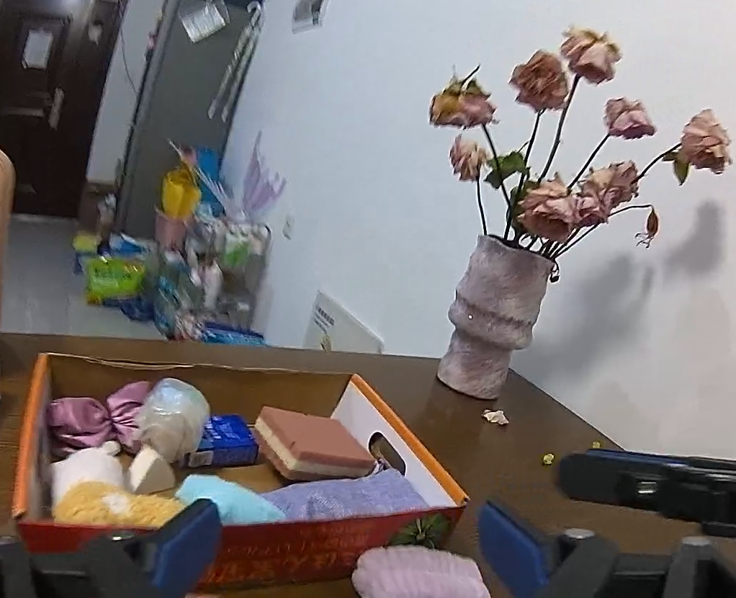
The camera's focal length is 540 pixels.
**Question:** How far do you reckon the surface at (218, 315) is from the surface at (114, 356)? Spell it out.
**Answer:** one hundred sixty-five centimetres

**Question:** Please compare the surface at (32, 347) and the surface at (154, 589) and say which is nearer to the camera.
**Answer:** the surface at (154, 589)

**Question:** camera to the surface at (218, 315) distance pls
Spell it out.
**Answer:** two hundred twenty-three centimetres

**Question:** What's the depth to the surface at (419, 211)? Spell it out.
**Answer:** one hundred thirty-eight centimetres

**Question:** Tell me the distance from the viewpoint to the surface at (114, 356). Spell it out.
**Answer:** sixty centimetres

